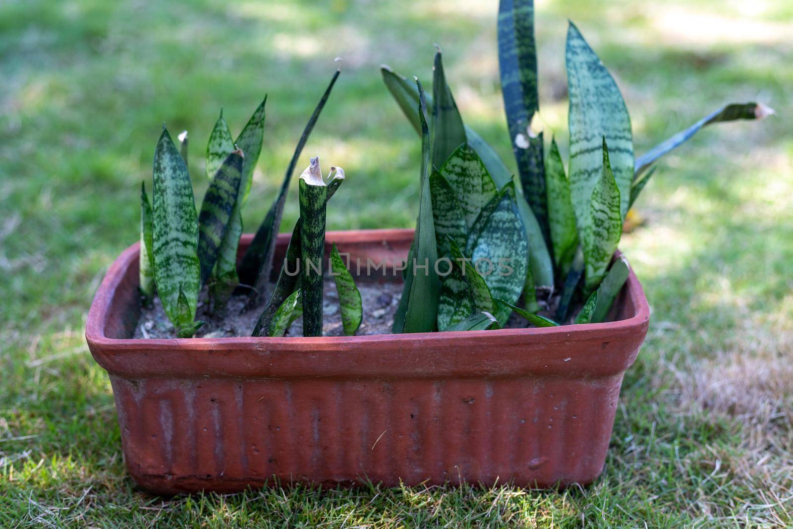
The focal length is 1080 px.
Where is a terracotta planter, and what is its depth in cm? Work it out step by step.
Location: (363, 396)
Edge pixels: (113, 392), (617, 396)
Size in the image = √((617 - 113)² + (396 - 392)²) = 504 px
Actual size ≈ 44.7 cm
Distance from the camera = focal length × actual size / size in the image = 1080 × 44.7 / 504 = 95.8 cm
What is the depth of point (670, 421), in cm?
111.6
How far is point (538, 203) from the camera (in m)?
1.09
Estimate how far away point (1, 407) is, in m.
1.13
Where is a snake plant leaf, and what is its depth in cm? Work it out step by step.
Location: (424, 253)
Edge pixels: (416, 331), (419, 82)
Size in the image = √((419 - 416)² + (331 - 82)²) = 249 px
Actual size ≈ 22.7 cm
Distance from the camera = focal length × actual size / size in the image = 1080 × 22.7 / 249 = 98.5 cm
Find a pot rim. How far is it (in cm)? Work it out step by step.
Location: (335, 343)
Edge pixels: (89, 316), (649, 316)
Size in the image = 649 - 89 = 560 px
Actual size ≈ 47.5 cm
Distance from the camera = focal length × actual size / size in the image = 1080 × 47.5 / 560 = 91.6 cm
